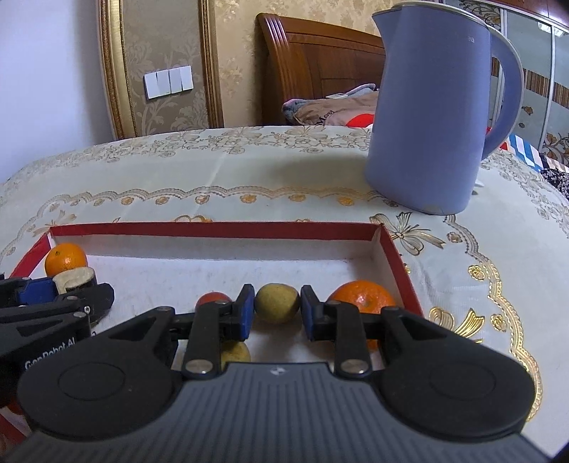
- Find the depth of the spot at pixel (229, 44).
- 87.4 centimetres
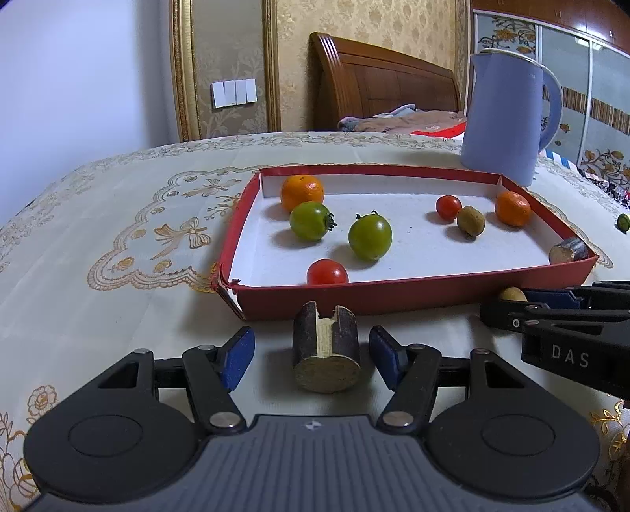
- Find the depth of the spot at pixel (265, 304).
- 16.7 centimetres
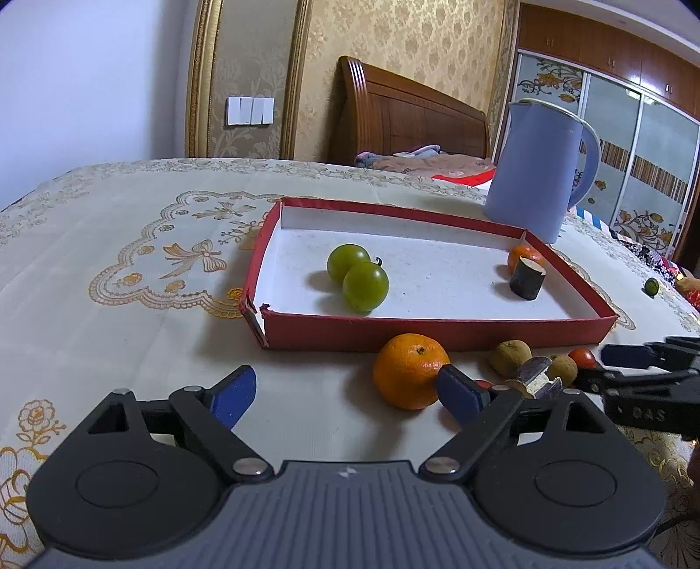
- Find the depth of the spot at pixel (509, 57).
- 226.2 centimetres
